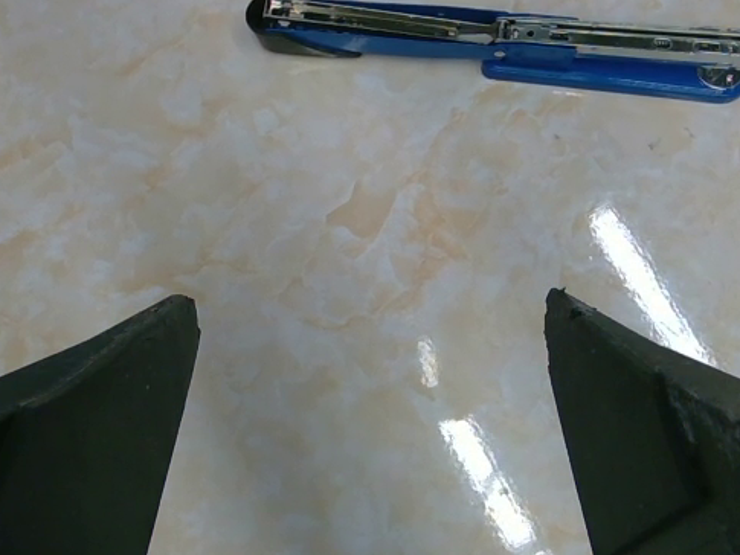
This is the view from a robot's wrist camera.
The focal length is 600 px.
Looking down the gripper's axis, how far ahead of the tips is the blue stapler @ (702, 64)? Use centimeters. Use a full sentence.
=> To be level with the blue stapler @ (702, 64), the gripper must still advance 20.3 cm.
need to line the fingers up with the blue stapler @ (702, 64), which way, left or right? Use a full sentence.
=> To grasp the blue stapler @ (702, 64), the jaws have to slide right.
